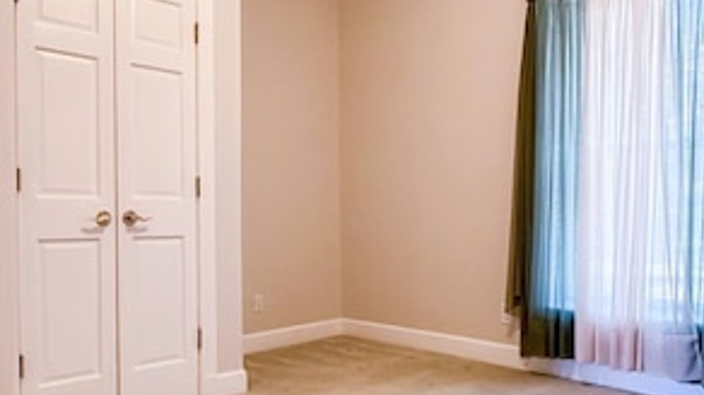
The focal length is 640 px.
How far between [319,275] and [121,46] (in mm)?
2710

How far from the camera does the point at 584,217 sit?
12.8ft

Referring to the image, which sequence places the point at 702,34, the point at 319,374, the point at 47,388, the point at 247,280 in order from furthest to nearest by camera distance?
the point at 247,280 > the point at 319,374 > the point at 702,34 > the point at 47,388

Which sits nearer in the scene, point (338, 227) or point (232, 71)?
point (232, 71)

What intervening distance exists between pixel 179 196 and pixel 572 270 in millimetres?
2386

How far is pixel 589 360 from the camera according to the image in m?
3.83

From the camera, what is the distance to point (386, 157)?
17.0 feet

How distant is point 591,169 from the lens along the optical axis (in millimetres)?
3901

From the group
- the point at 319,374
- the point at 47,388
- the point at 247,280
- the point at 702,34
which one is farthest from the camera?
the point at 247,280

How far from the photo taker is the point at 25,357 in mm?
2802

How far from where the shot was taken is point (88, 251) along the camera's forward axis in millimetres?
3054

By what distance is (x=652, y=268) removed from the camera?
3597mm

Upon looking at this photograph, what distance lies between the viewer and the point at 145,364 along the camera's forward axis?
3.25 meters

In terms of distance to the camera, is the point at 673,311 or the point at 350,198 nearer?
the point at 673,311

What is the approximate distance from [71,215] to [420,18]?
10.0 feet

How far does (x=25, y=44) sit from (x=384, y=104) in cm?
289

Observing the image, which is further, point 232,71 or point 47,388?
point 232,71

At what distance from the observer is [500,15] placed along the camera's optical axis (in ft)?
14.7

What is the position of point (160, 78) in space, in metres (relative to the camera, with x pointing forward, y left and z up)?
(3.39, 1.02, 0.62)

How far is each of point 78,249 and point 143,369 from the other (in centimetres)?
72

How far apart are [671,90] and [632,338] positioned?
4.56 ft

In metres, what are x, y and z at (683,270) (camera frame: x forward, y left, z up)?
(3.48, -1.77, -0.40)

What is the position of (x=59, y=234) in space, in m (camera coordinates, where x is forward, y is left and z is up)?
(2.95, 1.38, -0.18)
